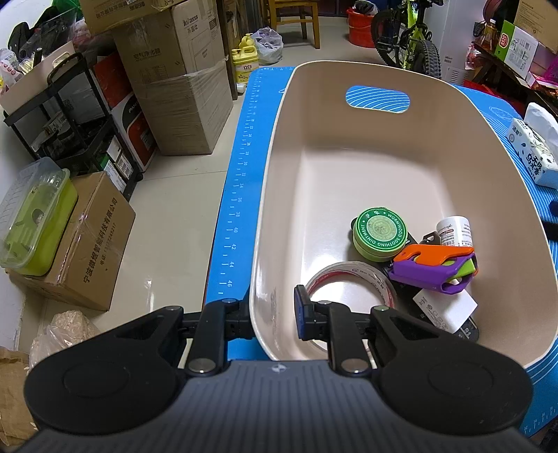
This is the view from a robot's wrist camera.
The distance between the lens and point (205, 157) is 100 cm.
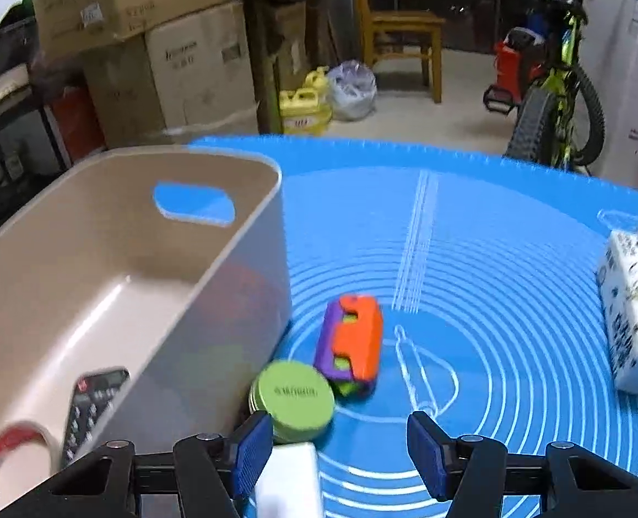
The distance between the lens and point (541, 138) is 54 cm.
